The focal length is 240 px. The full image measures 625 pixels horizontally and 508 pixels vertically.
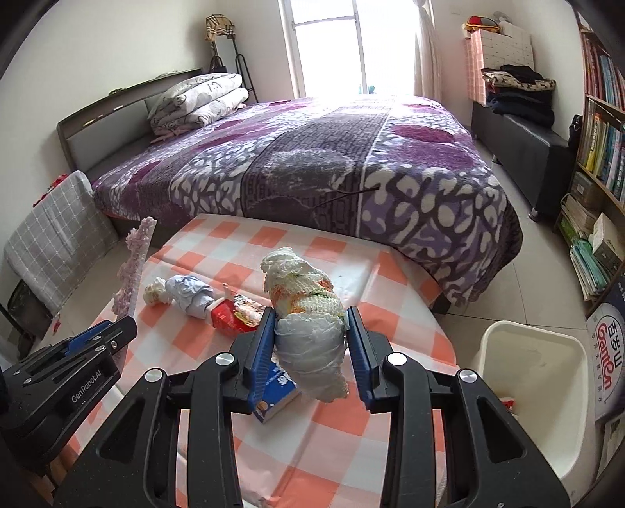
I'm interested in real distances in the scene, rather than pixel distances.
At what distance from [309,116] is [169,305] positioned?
87.1cm

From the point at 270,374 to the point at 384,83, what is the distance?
2546mm

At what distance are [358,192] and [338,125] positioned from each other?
0.36 m

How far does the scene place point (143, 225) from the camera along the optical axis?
168 mm

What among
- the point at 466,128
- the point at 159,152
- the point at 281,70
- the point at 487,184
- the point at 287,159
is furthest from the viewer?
the point at 281,70

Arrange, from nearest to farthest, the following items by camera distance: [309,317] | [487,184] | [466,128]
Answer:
[309,317]
[487,184]
[466,128]

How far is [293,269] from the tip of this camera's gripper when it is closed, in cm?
3.1

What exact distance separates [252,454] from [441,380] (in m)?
0.22

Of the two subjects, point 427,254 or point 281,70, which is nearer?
point 427,254

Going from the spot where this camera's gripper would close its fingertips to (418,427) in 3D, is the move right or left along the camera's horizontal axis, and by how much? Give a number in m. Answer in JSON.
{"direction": "right", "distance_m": 0.027}

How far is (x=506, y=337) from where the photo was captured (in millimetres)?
241

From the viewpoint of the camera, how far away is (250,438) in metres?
0.20

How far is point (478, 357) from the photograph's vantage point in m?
0.23

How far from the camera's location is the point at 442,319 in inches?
21.17

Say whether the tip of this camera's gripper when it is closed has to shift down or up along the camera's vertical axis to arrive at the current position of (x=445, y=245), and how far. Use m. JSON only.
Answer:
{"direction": "up", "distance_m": 0.052}

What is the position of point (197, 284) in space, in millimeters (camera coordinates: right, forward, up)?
(-164, 314, -42)

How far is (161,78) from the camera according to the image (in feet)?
4.34

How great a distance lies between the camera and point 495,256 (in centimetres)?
35.3

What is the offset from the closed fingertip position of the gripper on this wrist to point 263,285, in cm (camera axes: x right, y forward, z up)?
(-7.2, 21.2, -0.8)

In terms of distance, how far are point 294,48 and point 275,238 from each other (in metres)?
2.50

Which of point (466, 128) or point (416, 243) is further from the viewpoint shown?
point (466, 128)

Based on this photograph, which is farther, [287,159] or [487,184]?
[287,159]

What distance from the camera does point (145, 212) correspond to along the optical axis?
0.71m

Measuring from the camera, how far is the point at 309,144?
0.54 m

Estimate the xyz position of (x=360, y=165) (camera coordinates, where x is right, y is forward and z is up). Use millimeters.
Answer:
(88, 418, 165)

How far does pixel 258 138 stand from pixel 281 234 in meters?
0.41

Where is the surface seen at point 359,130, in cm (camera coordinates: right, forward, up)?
(12.9, 59.3, 34.3)
